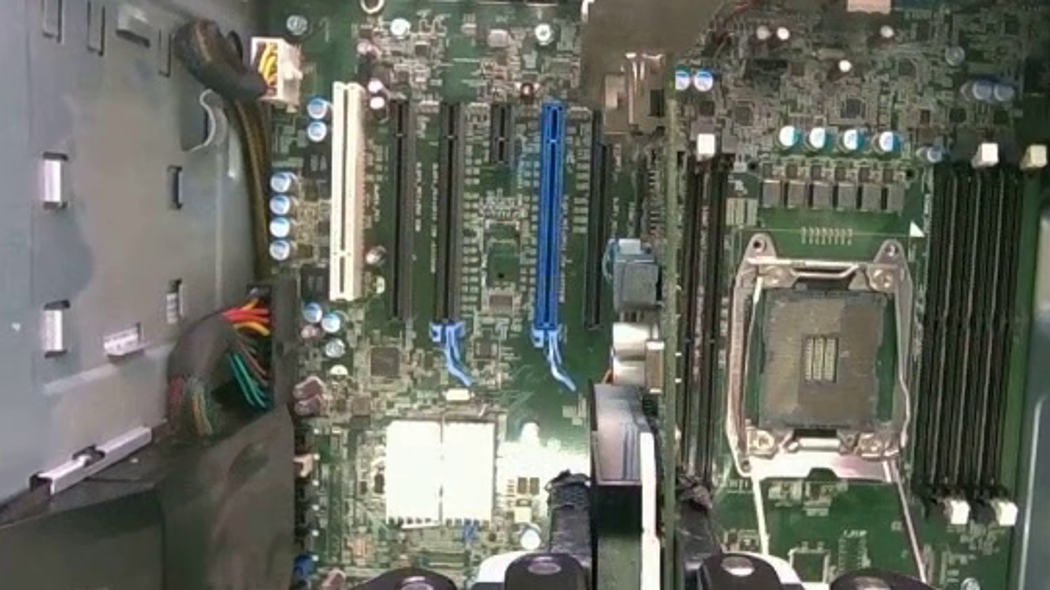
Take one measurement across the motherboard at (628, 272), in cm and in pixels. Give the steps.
True size ≈ 31.5 cm
Endpoints: (280, 259), (1031, 288)
Apparent size = √((1031 - 280)² + (288 - 259)²) = 752 px
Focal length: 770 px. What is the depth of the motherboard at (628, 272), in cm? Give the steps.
Depth = focal length × true size / apparent size = 770 × 31.5 / 752 = 32.3 cm
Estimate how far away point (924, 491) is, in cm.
32.1
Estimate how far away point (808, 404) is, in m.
0.32
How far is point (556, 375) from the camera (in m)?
0.31
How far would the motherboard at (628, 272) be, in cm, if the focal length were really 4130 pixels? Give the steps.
Depth = focal length × true size / apparent size = 4130 × 31.5 / 752 = 173.0 cm
